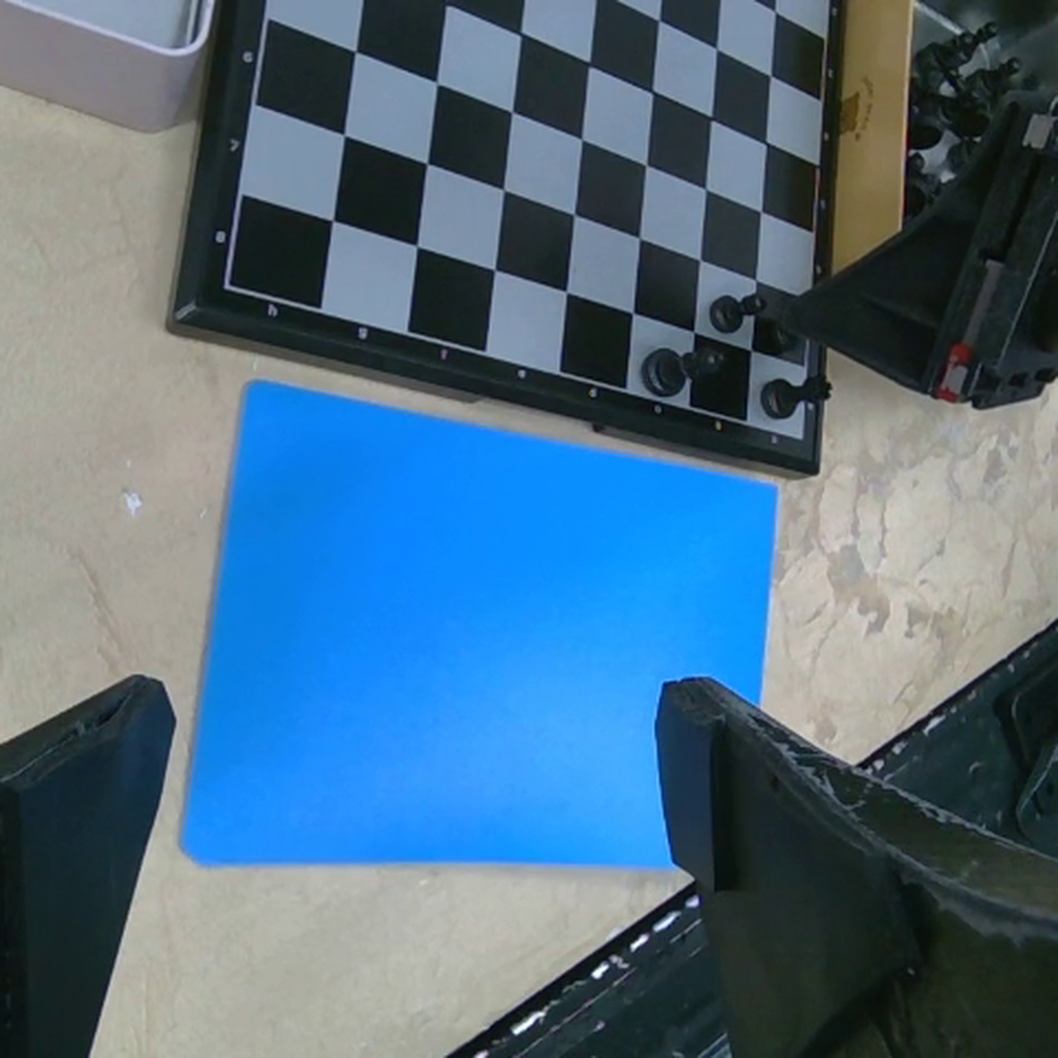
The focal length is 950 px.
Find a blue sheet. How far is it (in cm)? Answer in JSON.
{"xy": [483, 578], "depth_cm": 35.1}
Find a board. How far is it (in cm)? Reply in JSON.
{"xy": [510, 175], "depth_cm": 35.4}
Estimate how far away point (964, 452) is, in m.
0.49
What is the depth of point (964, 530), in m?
0.49
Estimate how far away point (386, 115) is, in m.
0.33
